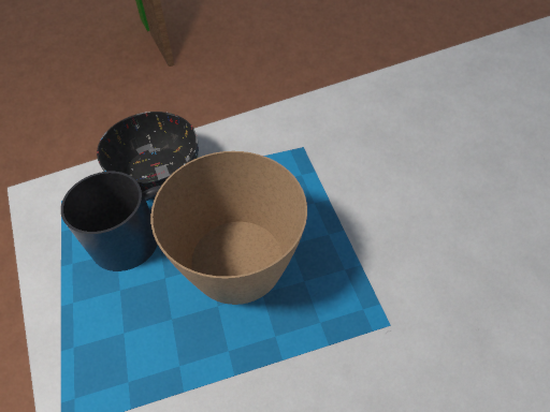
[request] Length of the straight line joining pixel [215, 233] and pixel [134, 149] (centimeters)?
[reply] 16.3 centimeters.
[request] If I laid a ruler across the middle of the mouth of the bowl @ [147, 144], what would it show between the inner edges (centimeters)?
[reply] 11.0 centimeters.
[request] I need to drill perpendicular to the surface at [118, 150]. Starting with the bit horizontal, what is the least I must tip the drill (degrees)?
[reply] 27°.
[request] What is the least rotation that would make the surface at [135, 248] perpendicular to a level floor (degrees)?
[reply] 0°.
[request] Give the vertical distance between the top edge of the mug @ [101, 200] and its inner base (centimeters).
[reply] 7.2 centimeters.
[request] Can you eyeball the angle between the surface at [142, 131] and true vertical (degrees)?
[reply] 21°.
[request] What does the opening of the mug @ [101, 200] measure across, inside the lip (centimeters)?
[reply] 7.0 centimeters.
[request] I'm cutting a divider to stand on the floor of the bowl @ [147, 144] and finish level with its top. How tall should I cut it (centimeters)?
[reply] 4.4 centimeters.
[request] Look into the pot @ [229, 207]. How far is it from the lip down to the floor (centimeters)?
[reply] 9.5 centimeters.
